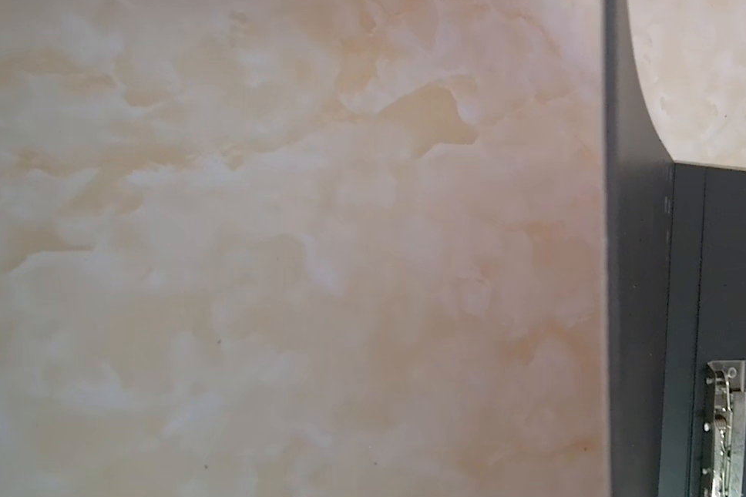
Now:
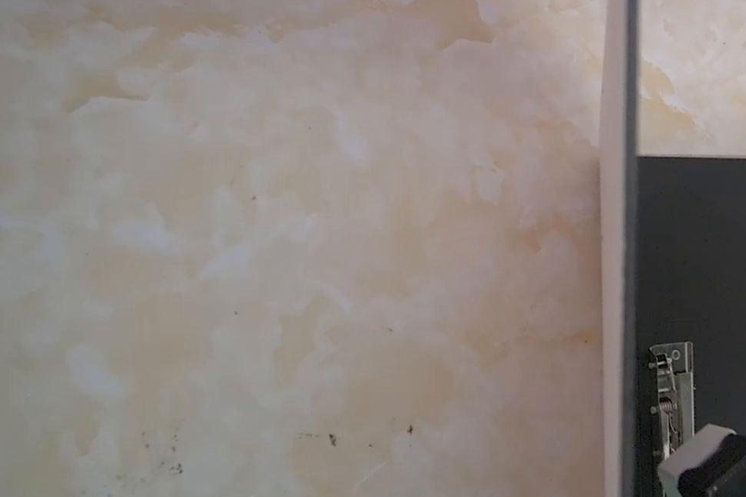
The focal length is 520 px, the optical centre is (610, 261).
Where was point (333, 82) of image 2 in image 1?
[300, 207]
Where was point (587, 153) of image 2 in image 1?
[583, 252]
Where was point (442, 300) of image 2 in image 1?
[430, 425]
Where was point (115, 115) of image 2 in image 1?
[58, 270]
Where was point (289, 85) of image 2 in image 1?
[251, 215]
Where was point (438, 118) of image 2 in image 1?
[417, 232]
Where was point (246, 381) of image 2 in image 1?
out of view
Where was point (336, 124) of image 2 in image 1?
[305, 252]
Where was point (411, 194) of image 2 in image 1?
[391, 318]
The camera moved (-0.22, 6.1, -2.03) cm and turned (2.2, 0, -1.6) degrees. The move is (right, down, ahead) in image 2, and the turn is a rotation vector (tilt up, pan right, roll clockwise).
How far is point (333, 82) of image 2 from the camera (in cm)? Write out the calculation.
Same point in image 1: (300, 207)
Lens distortion: small, but non-square pixels can throw off triangulation
Depth by eye ≈ 24.1 cm
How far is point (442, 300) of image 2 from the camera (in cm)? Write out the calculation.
Same point in image 1: (430, 425)
Lens distortion: small, but non-square pixels can throw off triangulation
Depth by eye ≈ 26.1 cm
